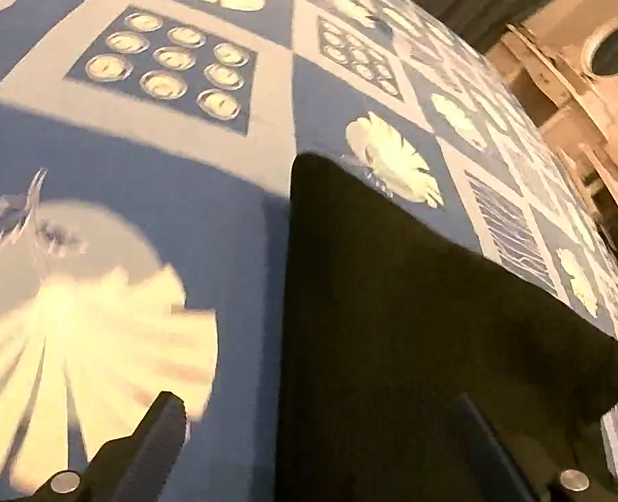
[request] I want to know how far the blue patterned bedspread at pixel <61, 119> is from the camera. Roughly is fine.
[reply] roughly 21 cm
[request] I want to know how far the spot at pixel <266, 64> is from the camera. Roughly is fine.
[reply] roughly 39 cm
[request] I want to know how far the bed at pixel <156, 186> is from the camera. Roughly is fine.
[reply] roughly 22 cm
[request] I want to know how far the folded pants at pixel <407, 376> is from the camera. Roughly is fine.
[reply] roughly 20 cm
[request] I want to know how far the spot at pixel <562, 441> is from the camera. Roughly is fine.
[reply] roughly 24 cm
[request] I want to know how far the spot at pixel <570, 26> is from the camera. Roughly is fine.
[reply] roughly 253 cm
